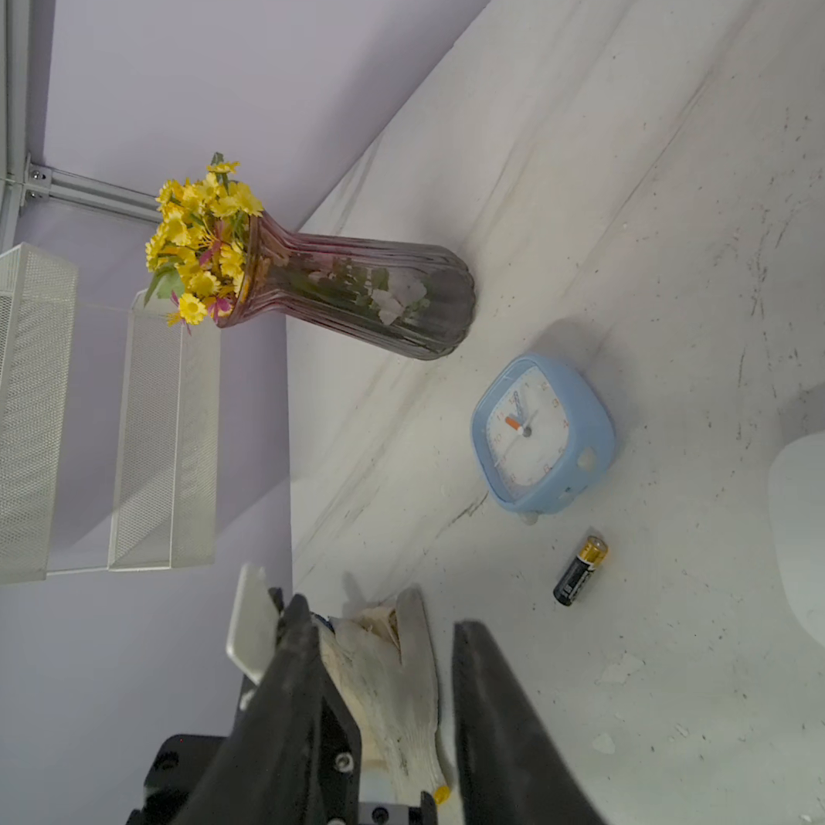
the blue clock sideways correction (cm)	right by 10.9
